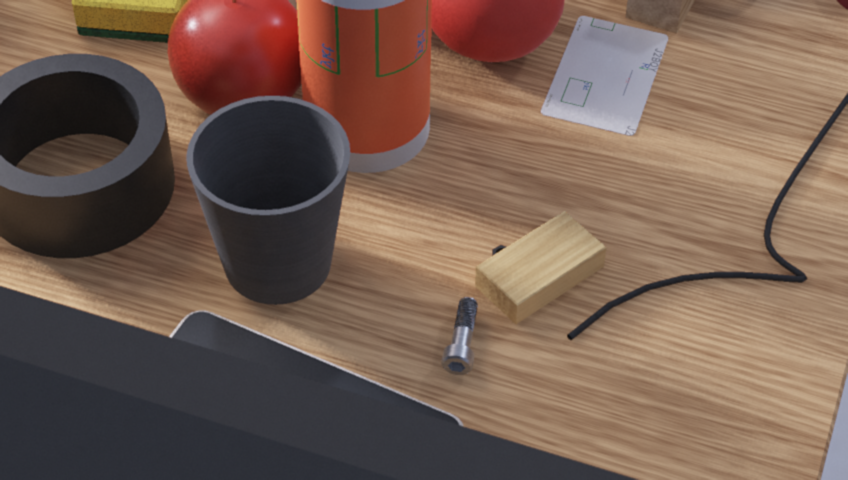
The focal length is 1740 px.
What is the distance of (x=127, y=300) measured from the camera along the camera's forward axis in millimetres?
884

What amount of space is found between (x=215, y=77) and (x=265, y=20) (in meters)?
0.040

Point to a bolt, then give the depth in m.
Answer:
(461,339), 0.854 m

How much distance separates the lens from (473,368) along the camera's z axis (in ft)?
2.817

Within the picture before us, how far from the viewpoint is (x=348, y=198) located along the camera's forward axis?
36.64 inches

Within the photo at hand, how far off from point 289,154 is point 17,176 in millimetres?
137

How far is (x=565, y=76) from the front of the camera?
992 millimetres

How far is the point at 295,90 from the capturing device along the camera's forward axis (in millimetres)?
949

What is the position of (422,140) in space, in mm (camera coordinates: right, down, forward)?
(-1, -54, 951)

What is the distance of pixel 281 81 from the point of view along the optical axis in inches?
36.61

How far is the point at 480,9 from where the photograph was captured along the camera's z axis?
947mm

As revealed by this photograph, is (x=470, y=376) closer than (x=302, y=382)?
No

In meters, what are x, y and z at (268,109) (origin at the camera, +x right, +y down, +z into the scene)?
(-0.077, -0.065, 0.866)

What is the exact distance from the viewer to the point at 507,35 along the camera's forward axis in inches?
37.62

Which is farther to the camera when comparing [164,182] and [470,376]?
[164,182]

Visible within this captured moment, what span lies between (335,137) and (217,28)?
0.110m

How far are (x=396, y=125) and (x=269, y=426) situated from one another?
505mm

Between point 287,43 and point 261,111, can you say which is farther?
point 287,43
